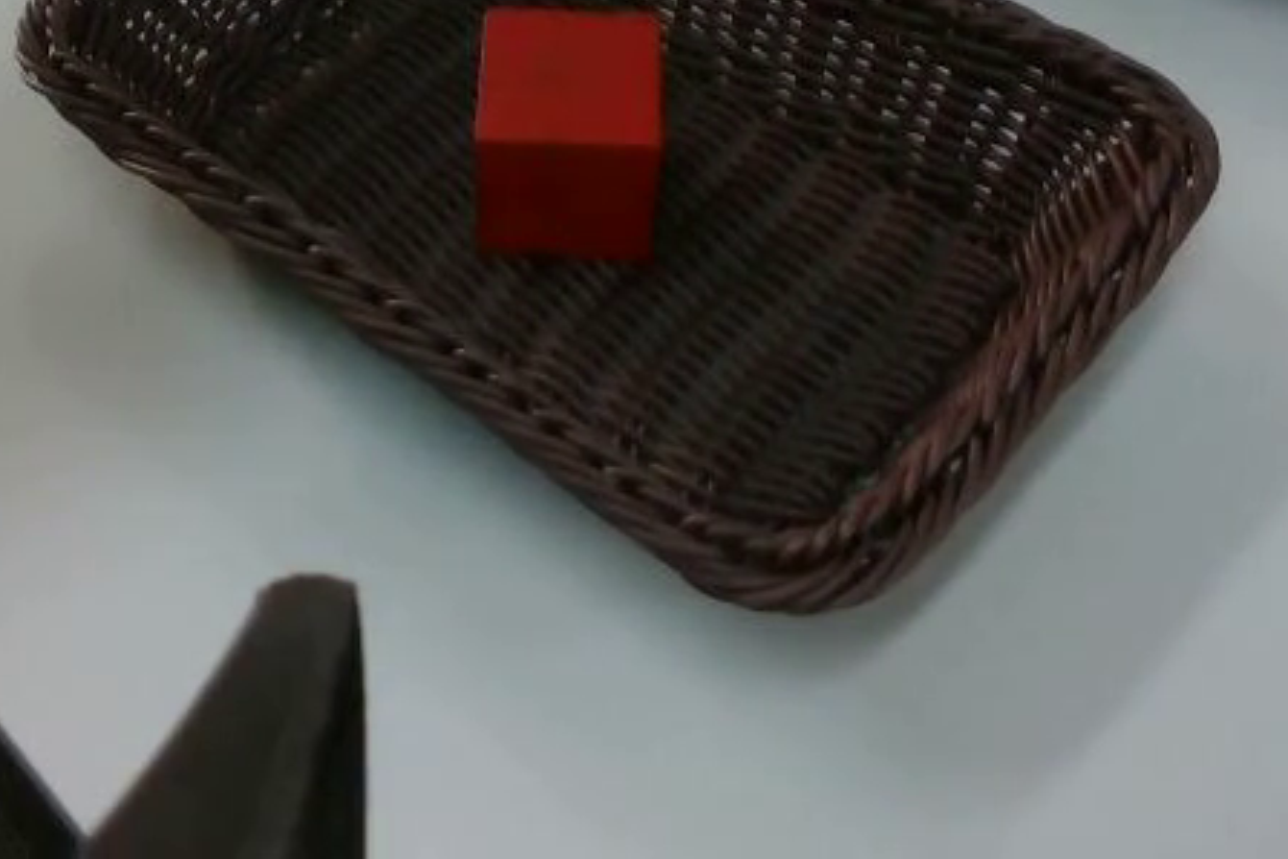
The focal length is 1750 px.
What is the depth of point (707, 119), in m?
0.535
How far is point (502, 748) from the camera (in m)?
0.413
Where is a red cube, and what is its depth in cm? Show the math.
Location: (571, 116)
Endpoints: (569, 12), (569, 255)
Size in pixels = 255 - 12 = 243 px
True size ≈ 6.8 cm
Distance from the camera = focal length × true size / size in pixels = 1750 × 6.8 / 243 = 49.0 cm
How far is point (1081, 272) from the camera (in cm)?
41.9
